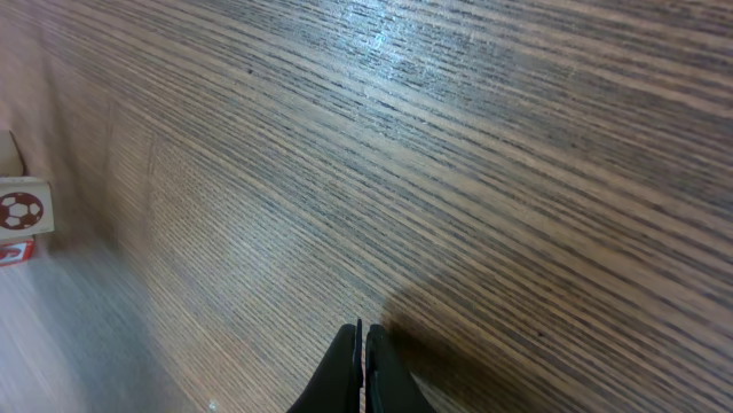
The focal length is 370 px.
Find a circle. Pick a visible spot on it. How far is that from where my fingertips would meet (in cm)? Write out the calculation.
Where the fingertips would meet: at (362, 342), depth ≈ 9.5 cm
Circle: at (21, 207), depth ≈ 20.2 cm
Forward = object depth − fingertip depth = 20.2 − 9.5 = 10.7 cm
Right of the fingertips ≈ -18.8 cm
Down from the fingertips ≈ -3.4 cm
Total distance = √(forward² + right² + down²) = √(10.7² + (-18.8)² + (-3.4)²) = 21.9 cm
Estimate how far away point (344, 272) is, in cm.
10.5
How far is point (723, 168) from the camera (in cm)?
6.0
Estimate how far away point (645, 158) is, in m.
0.065
